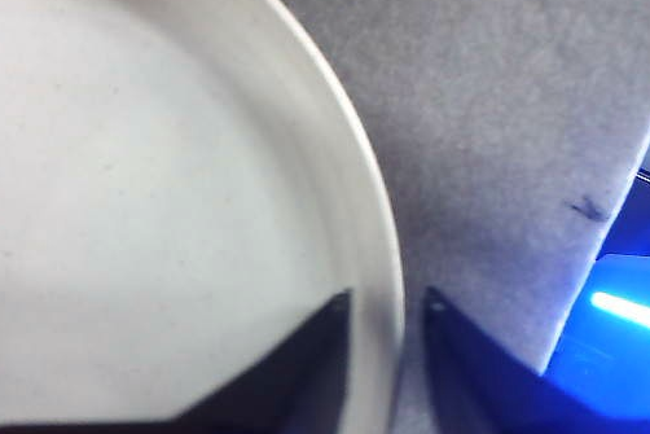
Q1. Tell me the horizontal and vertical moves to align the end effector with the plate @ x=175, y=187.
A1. Left 0.053 meters; up 0.021 meters.

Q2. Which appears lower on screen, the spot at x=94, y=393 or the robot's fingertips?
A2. The spot at x=94, y=393.

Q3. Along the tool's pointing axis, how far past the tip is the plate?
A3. Around 0.022 meters.

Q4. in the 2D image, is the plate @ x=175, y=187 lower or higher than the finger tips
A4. Higher.

